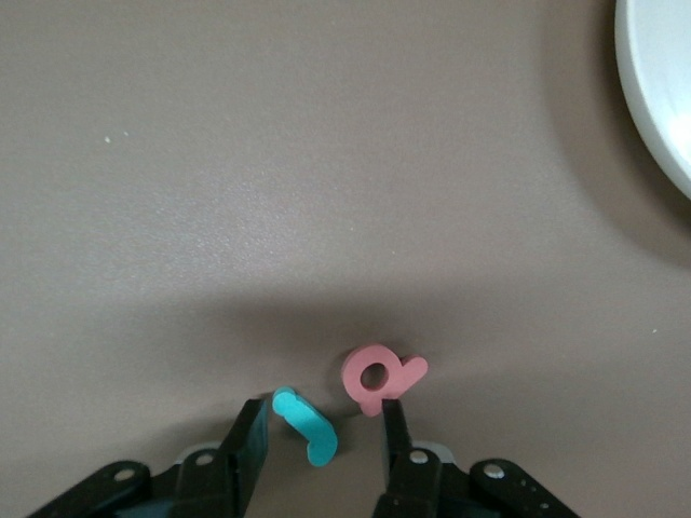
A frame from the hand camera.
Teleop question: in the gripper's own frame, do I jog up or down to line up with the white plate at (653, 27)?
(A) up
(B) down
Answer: (A) up
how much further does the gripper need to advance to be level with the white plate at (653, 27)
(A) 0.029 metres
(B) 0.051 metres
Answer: (A) 0.029 metres
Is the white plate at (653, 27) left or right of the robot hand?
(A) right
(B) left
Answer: (A) right
